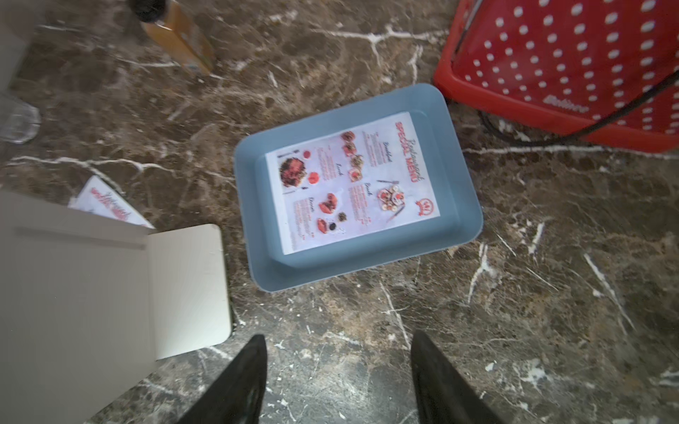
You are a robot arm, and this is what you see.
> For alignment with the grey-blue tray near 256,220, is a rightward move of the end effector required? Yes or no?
no
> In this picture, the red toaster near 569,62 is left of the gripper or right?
right
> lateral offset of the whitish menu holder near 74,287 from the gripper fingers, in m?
0.226m to the left
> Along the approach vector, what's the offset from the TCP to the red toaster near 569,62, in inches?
7.4in
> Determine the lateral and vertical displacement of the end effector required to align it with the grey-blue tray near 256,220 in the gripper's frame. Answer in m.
0.109m to the left; 0.062m down
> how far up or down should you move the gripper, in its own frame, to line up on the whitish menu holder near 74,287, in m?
0.056m down
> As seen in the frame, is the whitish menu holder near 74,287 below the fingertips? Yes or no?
no
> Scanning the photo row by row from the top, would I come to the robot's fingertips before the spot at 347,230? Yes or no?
no
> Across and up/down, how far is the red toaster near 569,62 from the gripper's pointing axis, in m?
0.208m to the right; 0.104m up
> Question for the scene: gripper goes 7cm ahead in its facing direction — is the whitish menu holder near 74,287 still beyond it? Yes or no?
yes
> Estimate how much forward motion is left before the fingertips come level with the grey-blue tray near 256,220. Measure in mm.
210mm
